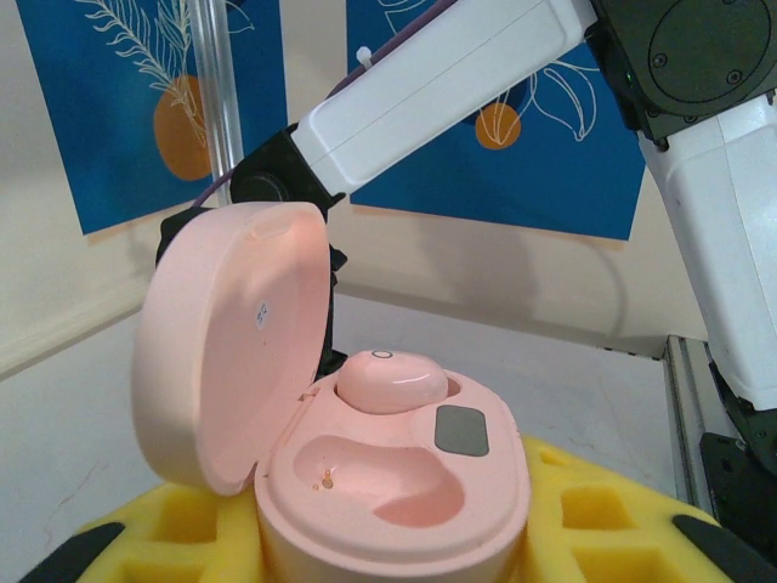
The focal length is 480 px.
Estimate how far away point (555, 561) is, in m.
0.060
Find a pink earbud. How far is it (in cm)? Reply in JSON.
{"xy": [379, 381], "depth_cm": 8.7}
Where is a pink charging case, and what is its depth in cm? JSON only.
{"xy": [414, 494], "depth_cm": 7.1}
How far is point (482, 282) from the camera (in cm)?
74.1
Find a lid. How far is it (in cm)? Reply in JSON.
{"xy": [216, 425], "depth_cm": 6.6}
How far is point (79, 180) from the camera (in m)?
0.616
